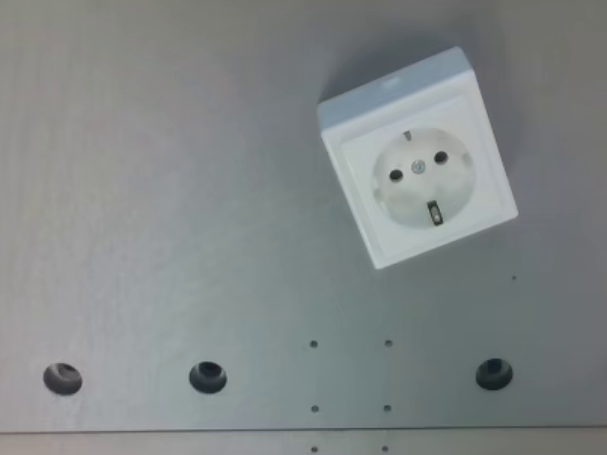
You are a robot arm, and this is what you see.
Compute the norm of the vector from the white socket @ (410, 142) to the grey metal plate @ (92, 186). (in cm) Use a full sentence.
A straight line from the white socket @ (410, 142) to the grey metal plate @ (92, 186) would be 14 cm long.
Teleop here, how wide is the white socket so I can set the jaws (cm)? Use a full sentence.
The real-world width of the white socket is close to 6 cm.
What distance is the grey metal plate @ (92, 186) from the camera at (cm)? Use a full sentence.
Measured from the camera, the grey metal plate @ (92, 186) is 40 cm away.
